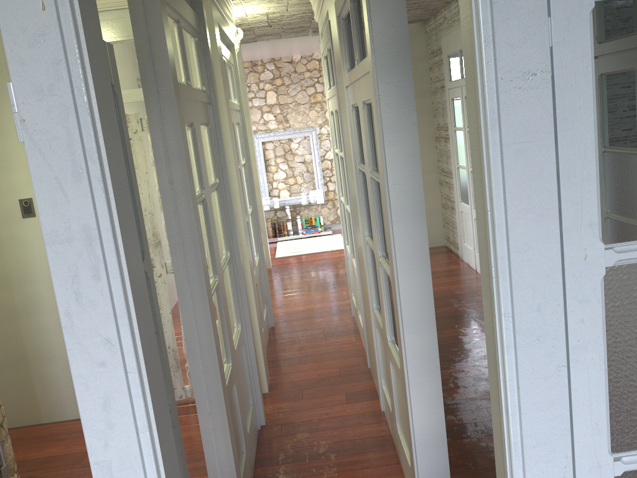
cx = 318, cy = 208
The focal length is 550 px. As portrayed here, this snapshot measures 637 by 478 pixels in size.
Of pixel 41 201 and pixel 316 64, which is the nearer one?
pixel 41 201

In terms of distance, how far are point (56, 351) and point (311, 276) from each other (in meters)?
3.47

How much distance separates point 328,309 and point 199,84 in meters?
3.14

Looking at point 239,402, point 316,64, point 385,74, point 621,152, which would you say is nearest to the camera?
point 621,152

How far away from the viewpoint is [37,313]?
3.87 m

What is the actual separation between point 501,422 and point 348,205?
3455 millimetres

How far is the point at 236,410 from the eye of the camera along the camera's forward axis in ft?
9.47

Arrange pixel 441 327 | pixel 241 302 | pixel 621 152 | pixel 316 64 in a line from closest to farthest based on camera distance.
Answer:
pixel 621 152 < pixel 241 302 < pixel 441 327 < pixel 316 64

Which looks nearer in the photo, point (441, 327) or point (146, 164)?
point (146, 164)

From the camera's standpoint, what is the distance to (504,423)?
3.57ft

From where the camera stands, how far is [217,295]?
2.79 m

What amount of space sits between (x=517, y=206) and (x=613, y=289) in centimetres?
26

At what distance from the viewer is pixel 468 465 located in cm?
296

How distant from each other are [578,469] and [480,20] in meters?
0.88

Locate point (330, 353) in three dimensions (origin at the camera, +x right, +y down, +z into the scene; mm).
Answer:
(96, 1208, 4572)

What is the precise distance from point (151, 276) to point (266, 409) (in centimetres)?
261

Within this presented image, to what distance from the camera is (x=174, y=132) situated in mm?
2117

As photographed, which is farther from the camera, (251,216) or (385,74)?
(251,216)

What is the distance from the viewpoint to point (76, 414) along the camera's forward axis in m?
4.00

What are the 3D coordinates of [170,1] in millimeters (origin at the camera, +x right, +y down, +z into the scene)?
(-645, -901, 2403)

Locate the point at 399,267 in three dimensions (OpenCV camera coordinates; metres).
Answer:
(0.33, 0.24, 2.24)

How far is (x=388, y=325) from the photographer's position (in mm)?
2870

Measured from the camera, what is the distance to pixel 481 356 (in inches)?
165
